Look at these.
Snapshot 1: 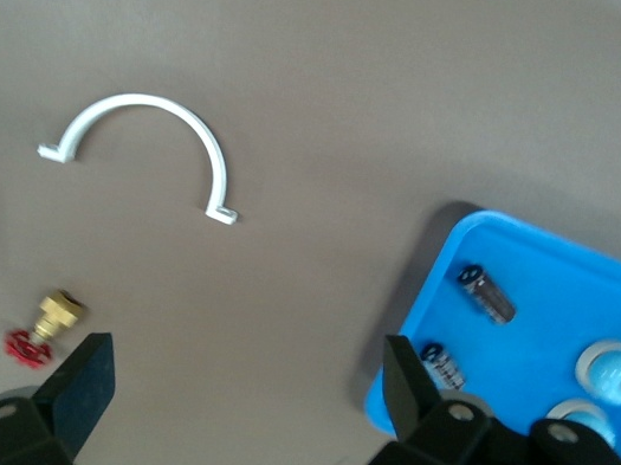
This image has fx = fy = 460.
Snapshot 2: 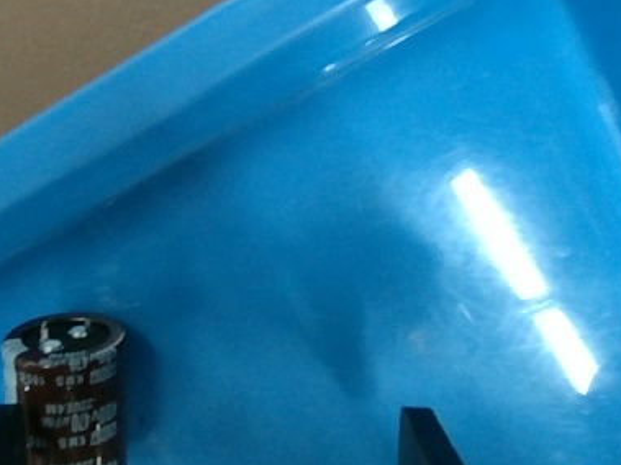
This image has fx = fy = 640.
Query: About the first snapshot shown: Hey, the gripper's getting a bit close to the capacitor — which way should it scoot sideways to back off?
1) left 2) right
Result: 1
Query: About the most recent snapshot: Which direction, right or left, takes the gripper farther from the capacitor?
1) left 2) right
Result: 2
